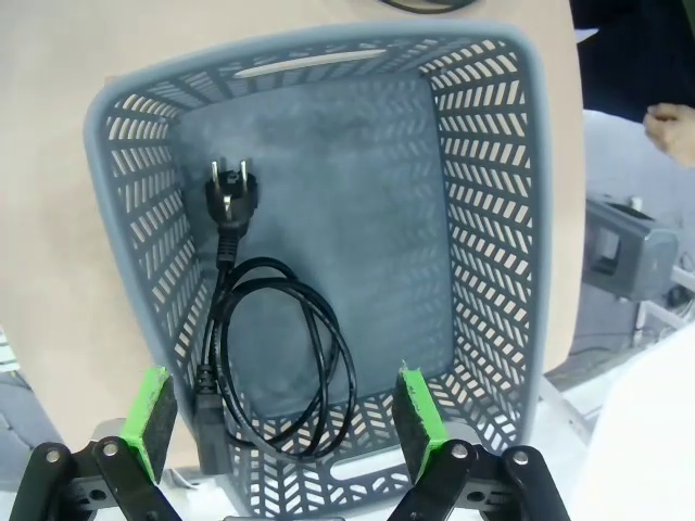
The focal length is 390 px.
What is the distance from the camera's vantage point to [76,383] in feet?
0.98

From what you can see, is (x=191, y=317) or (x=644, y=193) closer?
(x=191, y=317)

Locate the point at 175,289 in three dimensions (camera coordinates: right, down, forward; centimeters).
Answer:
(-10.2, 1.1, 22.0)

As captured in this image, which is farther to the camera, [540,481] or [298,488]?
[298,488]

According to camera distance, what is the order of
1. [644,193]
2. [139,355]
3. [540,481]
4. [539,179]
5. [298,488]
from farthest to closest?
1. [644,193]
2. [139,355]
3. [298,488]
4. [539,179]
5. [540,481]

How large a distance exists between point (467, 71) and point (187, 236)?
22.2 centimetres

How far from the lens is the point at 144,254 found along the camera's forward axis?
0.18 meters

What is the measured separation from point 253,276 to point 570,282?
323 millimetres

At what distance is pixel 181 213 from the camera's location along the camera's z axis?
265 millimetres

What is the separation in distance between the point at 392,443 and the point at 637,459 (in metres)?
0.64

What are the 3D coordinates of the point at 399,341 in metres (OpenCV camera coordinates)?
(0.046, 0.064, 0.353)

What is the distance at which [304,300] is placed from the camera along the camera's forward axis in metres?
0.29

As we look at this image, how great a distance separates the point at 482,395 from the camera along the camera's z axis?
0.32 metres

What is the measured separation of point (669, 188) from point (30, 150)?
7.234 ft

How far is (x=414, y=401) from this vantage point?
11.3 cm

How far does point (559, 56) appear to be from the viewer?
0.967 feet

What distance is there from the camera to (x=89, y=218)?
260 millimetres
